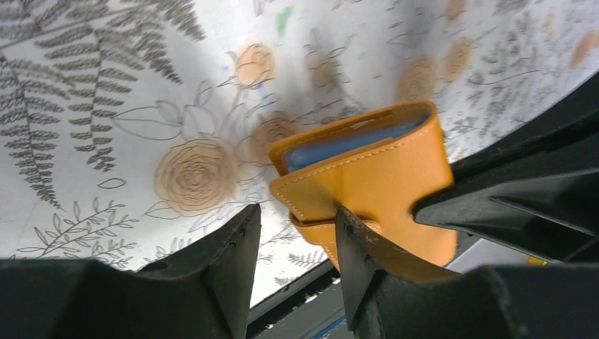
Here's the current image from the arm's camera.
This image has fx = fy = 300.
Question: Is the card holder located at <381, 176> leftward or rightward of the gripper?
A) left
B) right
Answer: B)

